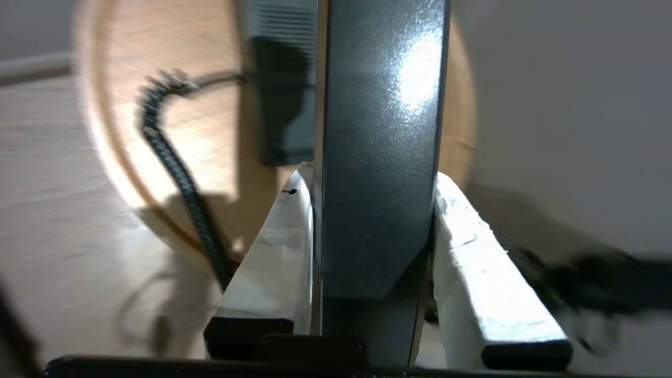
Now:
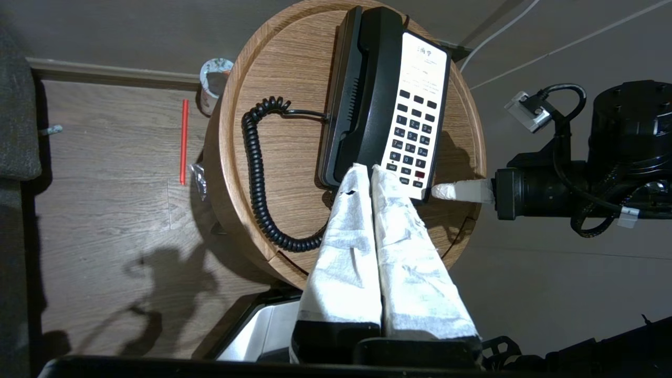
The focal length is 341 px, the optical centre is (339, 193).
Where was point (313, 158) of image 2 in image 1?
[245, 136]
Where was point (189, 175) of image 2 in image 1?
hidden
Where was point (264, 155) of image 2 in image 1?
[174, 148]
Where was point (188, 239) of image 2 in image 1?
hidden
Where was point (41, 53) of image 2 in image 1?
out of view
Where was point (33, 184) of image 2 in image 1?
out of view
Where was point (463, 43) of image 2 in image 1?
out of view
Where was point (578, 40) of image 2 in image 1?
out of view
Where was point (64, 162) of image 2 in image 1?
out of view
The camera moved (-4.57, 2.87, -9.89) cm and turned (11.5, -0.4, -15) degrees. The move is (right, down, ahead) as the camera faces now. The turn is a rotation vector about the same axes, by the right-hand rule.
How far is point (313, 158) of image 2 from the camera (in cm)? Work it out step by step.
In image 1: (245, 136)
Lens distortion: small
Corrected for the turn = (245, 136) rotated by (-11.5, 0.4, 15) degrees = (258, 183)
Shift in x = 258 - 313 = -55 px
Pixels from centre = 258 - 339 = -81 px
Depth = (focal length × move right - pixels from centre × move ahead) / shift = (341 × (-4.57) - (-81) × (-9.89)) / (-55) = (-1558.37 - 801.09) / (-55) = -2359.46 / (-55) = 42.9 cm
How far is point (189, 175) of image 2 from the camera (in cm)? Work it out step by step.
In image 1: hidden, so can't triangulate
Depth by eye ≈ 91.8 cm
